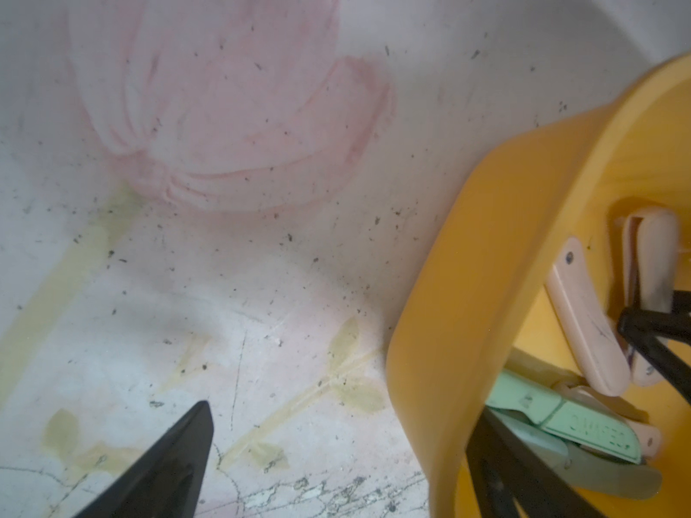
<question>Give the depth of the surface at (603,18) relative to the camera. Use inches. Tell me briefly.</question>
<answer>In camera coordinates, the surface at (603,18) has a depth of 5.4 inches.</answer>
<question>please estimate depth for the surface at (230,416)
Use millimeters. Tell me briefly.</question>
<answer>Seen from the camera, the surface at (230,416) lies at a depth of 124 millimeters.</answer>
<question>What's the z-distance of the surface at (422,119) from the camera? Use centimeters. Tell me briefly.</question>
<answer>The z-distance from the camera to the surface at (422,119) is 12.3 centimeters.</answer>
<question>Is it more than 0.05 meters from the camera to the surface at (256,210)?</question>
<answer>Yes</answer>
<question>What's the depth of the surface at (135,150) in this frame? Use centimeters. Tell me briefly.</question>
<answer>The camera is separated from the surface at (135,150) by 9.9 centimeters.</answer>
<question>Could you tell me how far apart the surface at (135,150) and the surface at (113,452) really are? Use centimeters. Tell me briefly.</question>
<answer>From the surface at (135,150) to the surface at (113,452) it is 11.0 centimeters.</answer>
